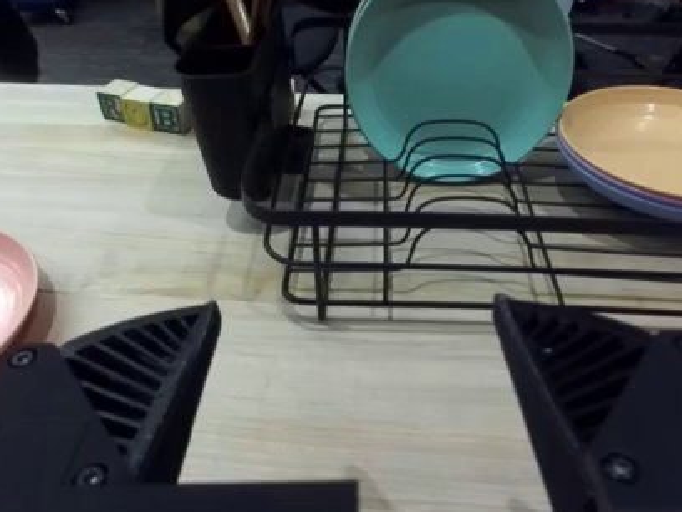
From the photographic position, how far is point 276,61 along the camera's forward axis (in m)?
0.45

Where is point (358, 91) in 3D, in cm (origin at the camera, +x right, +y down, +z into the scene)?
(1.4, -13.2, 48.8)

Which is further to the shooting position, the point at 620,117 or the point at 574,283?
the point at 620,117

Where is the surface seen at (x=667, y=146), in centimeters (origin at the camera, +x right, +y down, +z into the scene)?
(26.9, -9.0, 49.9)

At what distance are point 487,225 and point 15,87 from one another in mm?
578

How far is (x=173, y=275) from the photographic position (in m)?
0.43

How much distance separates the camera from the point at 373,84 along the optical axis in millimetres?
492

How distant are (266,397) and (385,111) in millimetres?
262

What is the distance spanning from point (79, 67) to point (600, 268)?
2569mm

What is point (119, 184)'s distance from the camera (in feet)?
1.69

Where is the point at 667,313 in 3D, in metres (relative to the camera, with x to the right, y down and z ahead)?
(0.213, 0.038, 0.395)

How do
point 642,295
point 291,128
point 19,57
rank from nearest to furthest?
point 642,295
point 291,128
point 19,57

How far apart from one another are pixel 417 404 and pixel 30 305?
25.0 cm

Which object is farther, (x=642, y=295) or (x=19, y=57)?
(x=19, y=57)

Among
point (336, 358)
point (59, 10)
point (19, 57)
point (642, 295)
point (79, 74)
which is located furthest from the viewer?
point (59, 10)

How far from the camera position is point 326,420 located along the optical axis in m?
0.34

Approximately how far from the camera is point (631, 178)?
18.21 inches

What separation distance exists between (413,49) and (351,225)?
229mm

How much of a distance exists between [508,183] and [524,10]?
13.3 cm

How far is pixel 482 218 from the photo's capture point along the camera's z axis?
31.9cm

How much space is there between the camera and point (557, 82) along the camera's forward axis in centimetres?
47.9

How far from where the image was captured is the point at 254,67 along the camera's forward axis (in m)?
0.39

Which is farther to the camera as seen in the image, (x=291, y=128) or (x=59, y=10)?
(x=59, y=10)
